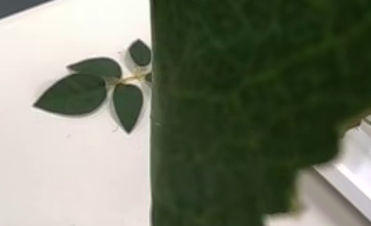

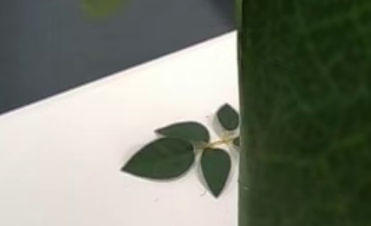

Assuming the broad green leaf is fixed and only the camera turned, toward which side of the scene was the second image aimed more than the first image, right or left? left
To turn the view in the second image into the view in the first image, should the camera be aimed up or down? down
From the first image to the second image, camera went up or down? up
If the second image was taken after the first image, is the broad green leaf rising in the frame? no
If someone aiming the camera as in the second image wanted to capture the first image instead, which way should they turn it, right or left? right
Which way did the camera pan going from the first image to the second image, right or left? left
